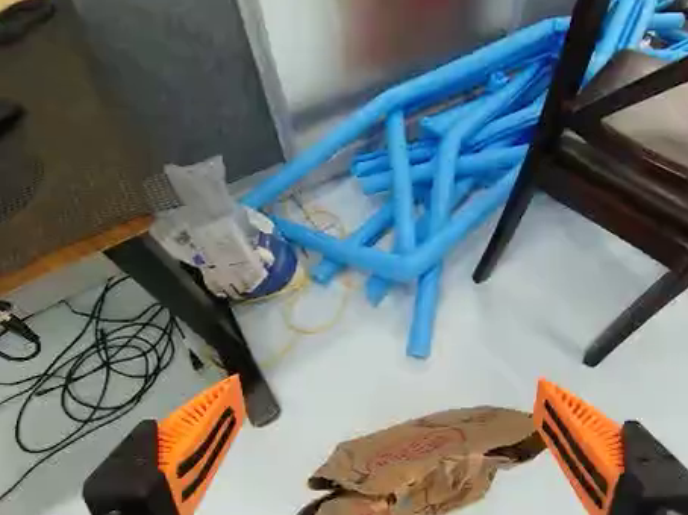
What's the depth of point 456,176 in this frame?

1087 mm

Distance of the brown paper bag at 426,468 from the lens?

456 mm

Could you check which is nearer to the camera, point 609,138 or point 309,394?

point 609,138

I wonder if point 178,0 is further away from the camera than point 84,174. Reply YES or NO.

YES

I want to know how far the black table leg at 217,321 is from the camera.

782 mm

